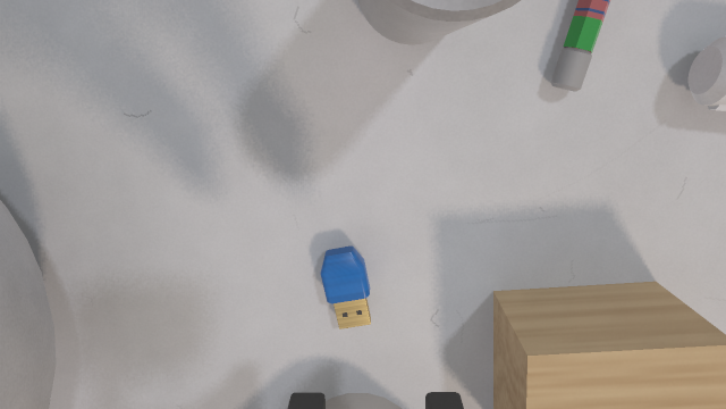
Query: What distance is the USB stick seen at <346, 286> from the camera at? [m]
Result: Roughly 0.166m.
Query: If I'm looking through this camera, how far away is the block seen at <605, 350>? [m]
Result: 0.136m.
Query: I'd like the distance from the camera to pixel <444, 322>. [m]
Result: Roughly 0.180m from the viewpoint.
